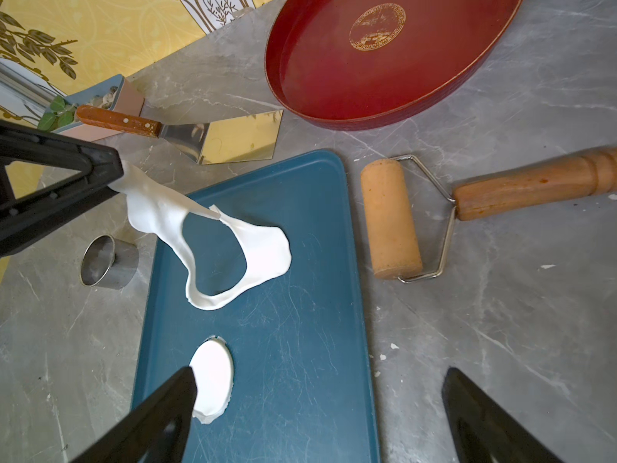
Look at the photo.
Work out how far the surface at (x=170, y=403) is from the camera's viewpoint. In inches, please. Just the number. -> 3.2
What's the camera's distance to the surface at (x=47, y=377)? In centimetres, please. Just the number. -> 38.8
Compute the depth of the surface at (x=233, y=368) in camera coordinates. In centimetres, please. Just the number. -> 26.4
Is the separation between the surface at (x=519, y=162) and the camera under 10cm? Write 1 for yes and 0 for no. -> 0
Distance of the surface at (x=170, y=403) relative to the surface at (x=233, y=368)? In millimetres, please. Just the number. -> 202
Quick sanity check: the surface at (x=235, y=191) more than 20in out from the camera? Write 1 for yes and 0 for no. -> 0
